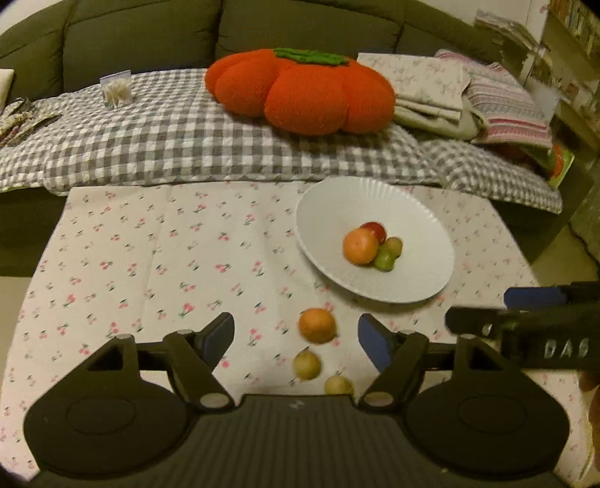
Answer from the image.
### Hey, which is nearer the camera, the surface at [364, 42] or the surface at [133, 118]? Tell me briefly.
Closer: the surface at [133, 118]

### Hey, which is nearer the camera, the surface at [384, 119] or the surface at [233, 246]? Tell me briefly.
Closer: the surface at [233, 246]

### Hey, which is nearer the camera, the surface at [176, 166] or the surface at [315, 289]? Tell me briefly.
Closer: the surface at [315, 289]

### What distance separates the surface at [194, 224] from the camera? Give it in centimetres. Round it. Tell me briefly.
Looks like 35cm.

